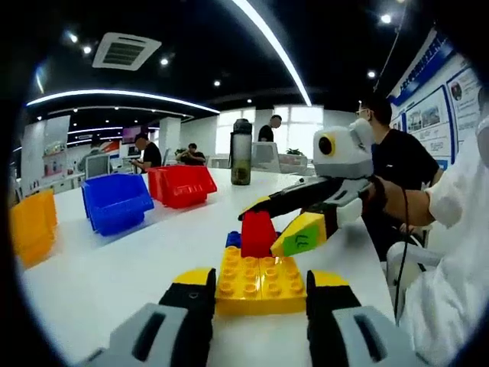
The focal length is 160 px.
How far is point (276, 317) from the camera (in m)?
0.094
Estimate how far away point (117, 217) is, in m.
0.170
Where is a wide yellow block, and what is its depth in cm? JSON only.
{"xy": [259, 284], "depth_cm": 10.3}
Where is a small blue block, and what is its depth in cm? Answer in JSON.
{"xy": [234, 239], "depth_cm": 16.1}
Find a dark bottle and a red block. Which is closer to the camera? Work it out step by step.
Dark bottle: pixel (241, 154), depth ≈ 55.3 cm
Red block: pixel (256, 234), depth ≈ 14.2 cm
Compare the depths: 14.2 < 55.3
Closer: red block
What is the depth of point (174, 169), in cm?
41.6
